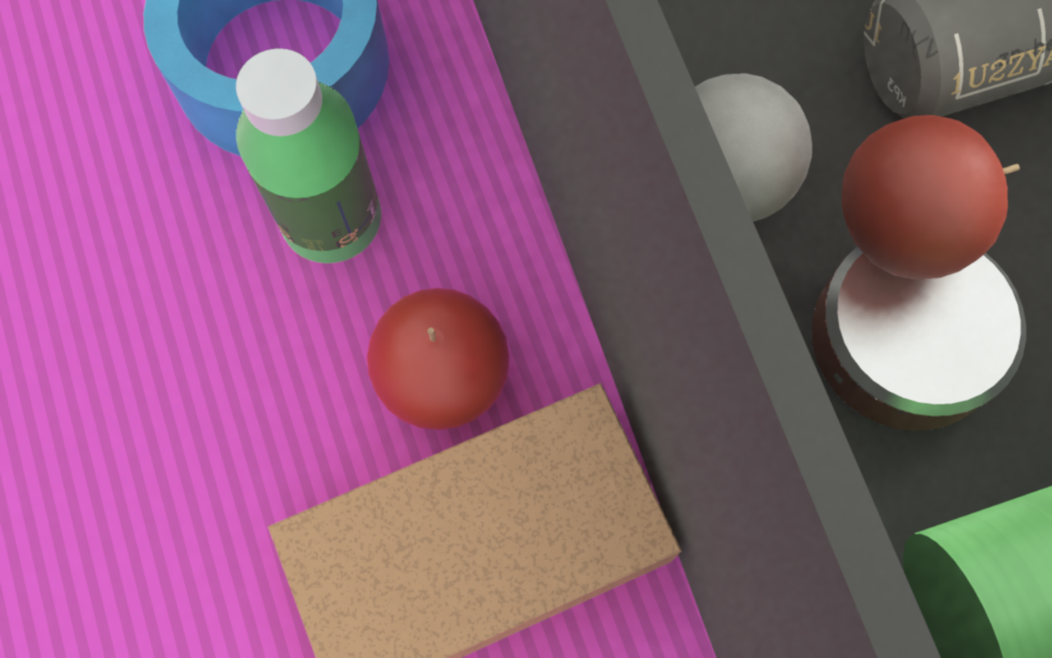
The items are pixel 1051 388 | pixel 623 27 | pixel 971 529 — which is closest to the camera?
pixel 623 27

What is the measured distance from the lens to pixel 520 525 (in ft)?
1.487

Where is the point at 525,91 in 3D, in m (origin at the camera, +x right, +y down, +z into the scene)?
(0.000, -0.105, 0.502)

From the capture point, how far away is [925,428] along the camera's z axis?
19.30 inches

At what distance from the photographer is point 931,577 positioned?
16.14 inches

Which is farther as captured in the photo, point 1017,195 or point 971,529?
point 1017,195

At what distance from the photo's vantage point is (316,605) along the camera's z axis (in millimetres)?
444

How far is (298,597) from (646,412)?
15.6 cm

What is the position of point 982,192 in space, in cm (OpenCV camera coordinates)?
(17.4, -5.2, 43.0)

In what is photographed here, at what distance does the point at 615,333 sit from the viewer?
1.538ft

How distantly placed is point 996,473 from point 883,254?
0.120 metres

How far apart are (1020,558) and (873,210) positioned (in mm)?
141

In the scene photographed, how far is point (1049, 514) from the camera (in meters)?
0.393

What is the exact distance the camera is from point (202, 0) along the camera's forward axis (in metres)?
0.542

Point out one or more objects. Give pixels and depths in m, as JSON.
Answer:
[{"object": "bottle", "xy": [306, 157], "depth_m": 0.442}, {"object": "box", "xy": [477, 538], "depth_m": 0.452}]

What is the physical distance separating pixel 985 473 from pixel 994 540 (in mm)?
112

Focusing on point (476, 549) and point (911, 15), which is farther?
point (911, 15)

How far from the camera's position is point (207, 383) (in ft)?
1.677
